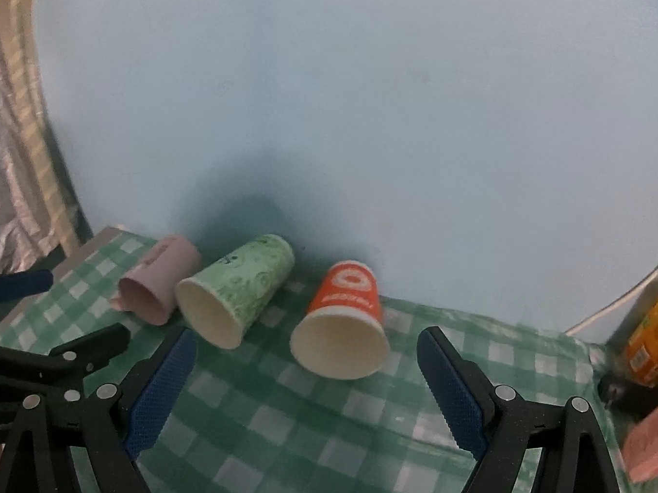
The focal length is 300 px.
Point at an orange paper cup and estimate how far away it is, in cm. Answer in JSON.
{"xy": [339, 341], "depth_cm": 26.4}
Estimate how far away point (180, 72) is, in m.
0.28
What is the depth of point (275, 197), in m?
0.34
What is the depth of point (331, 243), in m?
0.35
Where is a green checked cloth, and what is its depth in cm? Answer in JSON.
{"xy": [272, 464], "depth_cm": 20.5}
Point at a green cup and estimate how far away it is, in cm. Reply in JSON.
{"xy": [223, 297], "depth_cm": 25.9}
